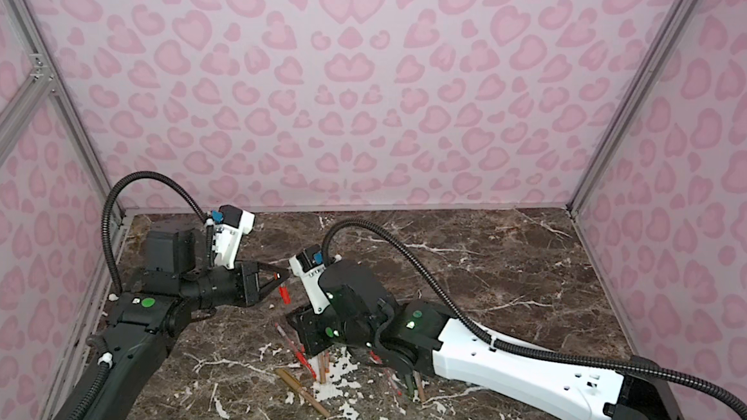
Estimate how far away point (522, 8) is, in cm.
89.8
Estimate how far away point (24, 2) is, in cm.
85.8
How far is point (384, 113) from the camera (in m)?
1.064
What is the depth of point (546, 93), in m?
1.024
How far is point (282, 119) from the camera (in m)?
1.073
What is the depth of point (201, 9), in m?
0.900
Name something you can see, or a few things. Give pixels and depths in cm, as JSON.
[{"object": "gold pen", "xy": [291, 381], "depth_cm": 93.2}]
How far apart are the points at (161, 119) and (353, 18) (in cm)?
46.8
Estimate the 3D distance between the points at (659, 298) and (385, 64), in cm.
74.0
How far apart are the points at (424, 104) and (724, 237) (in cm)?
59.5
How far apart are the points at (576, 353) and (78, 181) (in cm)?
114.3
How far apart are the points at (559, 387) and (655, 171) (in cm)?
75.3
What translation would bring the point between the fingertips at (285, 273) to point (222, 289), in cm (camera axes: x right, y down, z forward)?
-8.1, 1.9, -9.3
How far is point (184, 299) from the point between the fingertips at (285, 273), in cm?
19.6
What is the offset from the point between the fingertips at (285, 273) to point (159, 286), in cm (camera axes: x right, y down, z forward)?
-14.9, 1.0, -15.2
